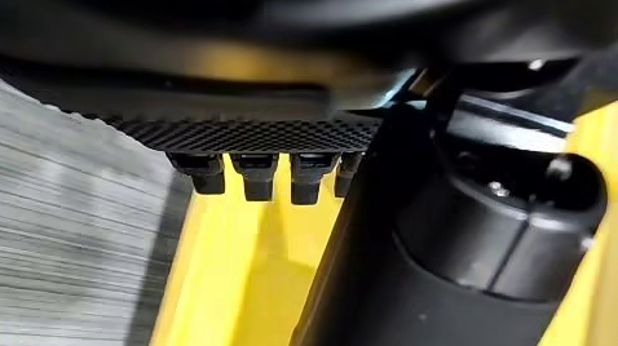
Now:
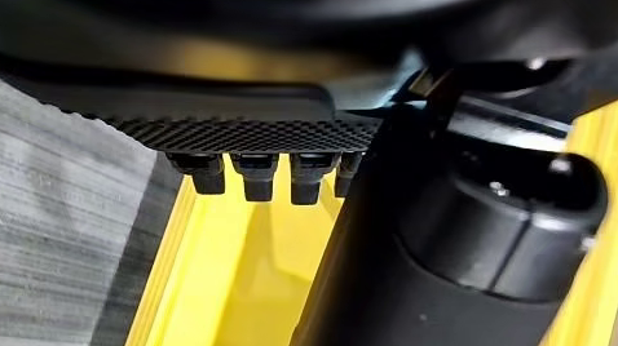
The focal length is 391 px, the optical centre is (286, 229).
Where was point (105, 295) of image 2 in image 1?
[137, 296]
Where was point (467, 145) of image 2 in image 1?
on the gripper
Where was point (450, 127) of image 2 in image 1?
on the gripper
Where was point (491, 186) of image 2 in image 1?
on the gripper
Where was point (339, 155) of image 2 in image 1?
on the gripper
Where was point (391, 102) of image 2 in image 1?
on the gripper
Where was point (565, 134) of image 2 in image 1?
on the gripper
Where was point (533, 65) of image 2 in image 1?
on the gripper
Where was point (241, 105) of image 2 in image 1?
on the gripper
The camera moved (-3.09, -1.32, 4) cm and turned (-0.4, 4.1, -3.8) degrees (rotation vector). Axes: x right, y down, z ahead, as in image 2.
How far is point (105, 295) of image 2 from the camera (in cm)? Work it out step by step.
In image 1: (137, 296)
Lens distortion: small
Without the rotation = (137, 296) rotated by (0.4, -4.1, 3.8) degrees = (100, 284)
Parallax in y = 284 − 295 = -11 px
Pixels from centre = 284 − 229 = 55 px
Depth = (focal length × move down − pixels from centre × move ahead) ÷ parallax = (391 × (-1.32) − 55 × 4) ÷ (-11) = (-516.12 − 220) ÷ (-11) = -736.12 ÷ (-11) = 66.9 cm
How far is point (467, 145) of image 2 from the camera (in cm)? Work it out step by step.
In image 1: it moves with the camera, so can't triangulate
Depth ≈ 6.4 cm
